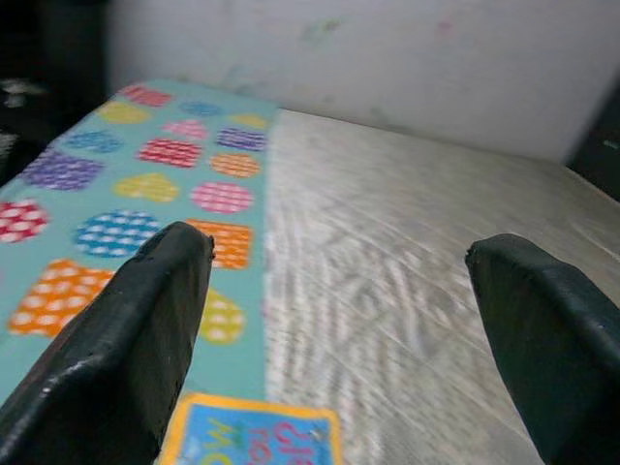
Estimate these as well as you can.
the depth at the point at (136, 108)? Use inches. around 43.7 inches
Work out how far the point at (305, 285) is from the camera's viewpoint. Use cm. around 67.1 centimetres
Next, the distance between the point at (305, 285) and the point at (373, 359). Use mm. around 169 millimetres
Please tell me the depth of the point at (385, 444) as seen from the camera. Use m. around 0.470 metres
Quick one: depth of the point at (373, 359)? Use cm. around 57.0 centimetres
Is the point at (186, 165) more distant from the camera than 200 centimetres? nope
